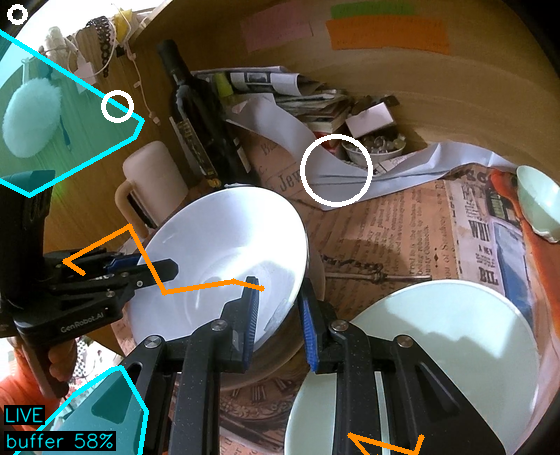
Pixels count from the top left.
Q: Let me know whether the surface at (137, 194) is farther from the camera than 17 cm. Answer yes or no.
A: Yes
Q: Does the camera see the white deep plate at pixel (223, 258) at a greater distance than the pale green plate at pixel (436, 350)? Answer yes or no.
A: Yes
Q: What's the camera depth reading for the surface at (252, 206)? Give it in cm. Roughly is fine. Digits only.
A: 16
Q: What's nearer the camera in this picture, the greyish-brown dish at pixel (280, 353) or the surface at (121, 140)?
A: greyish-brown dish at pixel (280, 353)
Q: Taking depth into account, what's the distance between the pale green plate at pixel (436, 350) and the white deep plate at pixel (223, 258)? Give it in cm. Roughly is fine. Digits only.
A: 19
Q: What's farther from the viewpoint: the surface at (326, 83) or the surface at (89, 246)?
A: surface at (326, 83)
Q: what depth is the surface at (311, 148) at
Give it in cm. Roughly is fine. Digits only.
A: 29
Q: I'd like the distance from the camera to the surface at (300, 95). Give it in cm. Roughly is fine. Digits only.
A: 26
